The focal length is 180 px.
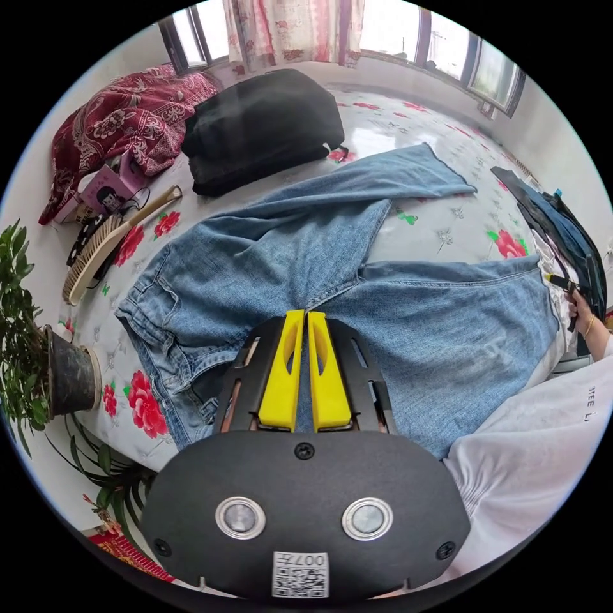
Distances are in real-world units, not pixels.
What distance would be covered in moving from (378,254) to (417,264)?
0.244 feet

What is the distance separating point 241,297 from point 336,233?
19.3cm

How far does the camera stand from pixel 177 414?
0.237 m

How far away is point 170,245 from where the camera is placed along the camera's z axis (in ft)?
0.856

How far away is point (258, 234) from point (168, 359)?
281 millimetres

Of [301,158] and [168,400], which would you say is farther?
[301,158]

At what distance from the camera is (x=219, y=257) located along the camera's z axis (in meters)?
0.272

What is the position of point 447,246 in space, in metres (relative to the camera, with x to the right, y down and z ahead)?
(0.302, -0.144, 0.310)

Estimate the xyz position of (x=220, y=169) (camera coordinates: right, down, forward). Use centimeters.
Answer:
(-20.9, -33.7, 31.5)

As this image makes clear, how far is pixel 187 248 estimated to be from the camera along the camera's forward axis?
0.865 feet

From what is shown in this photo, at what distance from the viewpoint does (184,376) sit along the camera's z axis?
0.778 ft

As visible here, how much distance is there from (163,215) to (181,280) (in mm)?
321

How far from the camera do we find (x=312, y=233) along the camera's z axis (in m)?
0.300

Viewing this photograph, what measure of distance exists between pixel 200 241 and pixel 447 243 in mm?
498

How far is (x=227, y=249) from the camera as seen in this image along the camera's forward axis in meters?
0.273

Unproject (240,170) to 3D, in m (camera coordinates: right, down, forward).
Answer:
(-0.166, -0.343, 0.337)

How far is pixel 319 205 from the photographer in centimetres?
30.5

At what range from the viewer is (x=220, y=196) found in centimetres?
37.3

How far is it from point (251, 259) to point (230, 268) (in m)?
0.039
